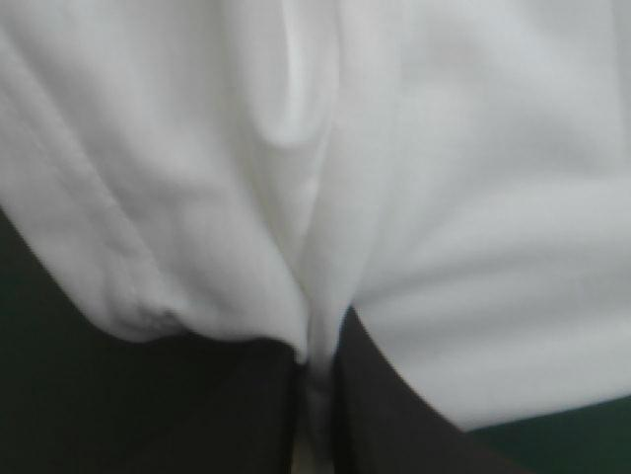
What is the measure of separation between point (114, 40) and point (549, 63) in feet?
0.306

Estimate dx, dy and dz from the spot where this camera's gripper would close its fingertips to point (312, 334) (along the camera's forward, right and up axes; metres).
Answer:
(-0.016, -0.002, 0.006)

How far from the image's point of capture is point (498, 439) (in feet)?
0.419

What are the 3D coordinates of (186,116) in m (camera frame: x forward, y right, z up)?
(0.102, -0.026, 0.020)

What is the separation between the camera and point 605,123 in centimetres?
11.5

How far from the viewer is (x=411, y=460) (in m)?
0.060

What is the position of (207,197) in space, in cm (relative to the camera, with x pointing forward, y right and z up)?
(10.3, -2.2, 0.3)

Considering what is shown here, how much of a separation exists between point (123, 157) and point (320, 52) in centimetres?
4.6

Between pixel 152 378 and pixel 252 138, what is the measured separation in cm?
6.1

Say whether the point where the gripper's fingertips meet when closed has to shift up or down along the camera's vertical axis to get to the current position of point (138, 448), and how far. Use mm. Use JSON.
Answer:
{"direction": "down", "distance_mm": 26}

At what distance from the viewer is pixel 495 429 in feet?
0.415

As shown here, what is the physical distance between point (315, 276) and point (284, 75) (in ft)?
0.141

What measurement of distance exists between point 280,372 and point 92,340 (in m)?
0.050

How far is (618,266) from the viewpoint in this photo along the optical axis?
0.396 ft

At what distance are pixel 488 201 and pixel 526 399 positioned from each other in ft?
0.167

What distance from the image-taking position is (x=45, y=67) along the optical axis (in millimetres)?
96

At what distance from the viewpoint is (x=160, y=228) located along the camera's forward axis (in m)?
0.105

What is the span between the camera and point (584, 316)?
12.3 centimetres

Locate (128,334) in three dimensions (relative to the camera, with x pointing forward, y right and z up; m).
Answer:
(0.107, -0.040, -0.027)

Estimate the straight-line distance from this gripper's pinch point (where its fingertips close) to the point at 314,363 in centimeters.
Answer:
1.7

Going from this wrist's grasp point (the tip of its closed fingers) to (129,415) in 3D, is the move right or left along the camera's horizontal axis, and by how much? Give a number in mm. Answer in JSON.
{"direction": "left", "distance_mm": 45}

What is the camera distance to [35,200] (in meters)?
0.100
